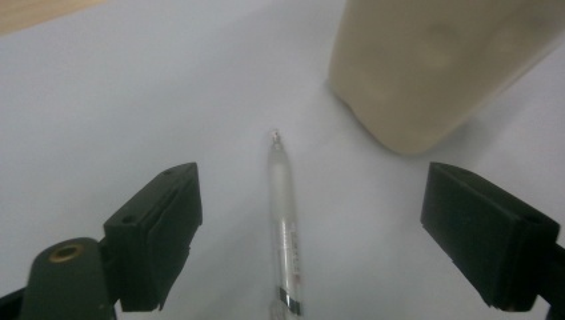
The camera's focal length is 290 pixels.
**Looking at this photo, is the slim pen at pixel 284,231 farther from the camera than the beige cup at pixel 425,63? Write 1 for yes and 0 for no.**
1

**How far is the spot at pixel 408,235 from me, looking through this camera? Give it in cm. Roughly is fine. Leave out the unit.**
15

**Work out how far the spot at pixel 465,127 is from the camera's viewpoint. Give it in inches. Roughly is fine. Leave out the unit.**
7

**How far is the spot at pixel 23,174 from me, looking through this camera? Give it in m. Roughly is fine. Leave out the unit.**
0.15

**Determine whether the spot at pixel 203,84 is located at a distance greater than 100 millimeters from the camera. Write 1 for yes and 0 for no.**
1

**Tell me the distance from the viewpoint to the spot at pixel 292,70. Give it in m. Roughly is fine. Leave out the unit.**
0.20

